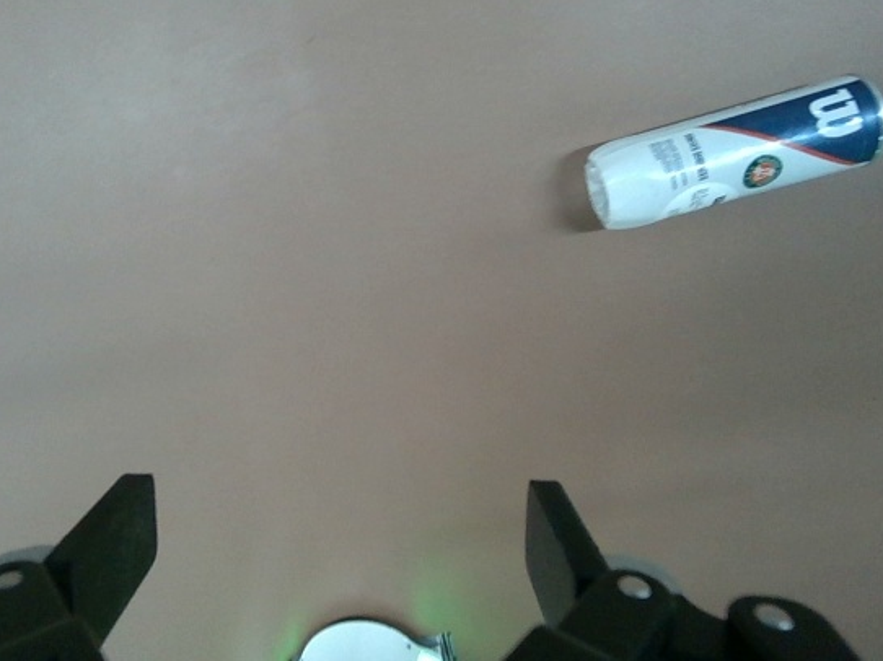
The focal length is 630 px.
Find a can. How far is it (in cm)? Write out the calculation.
Location: (797, 135)
Endpoints: (726, 109), (750, 194)
Size in the image = √((750 − 726)² + (194 − 109)²) = 88 px
Real size ≈ 7.0 cm
Depth = focal length × real size ÷ size in the image = 630 × 7.0 ÷ 88 = 50.1 cm
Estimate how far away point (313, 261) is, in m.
0.599
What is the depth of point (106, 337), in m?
0.631
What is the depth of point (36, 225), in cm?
60.1
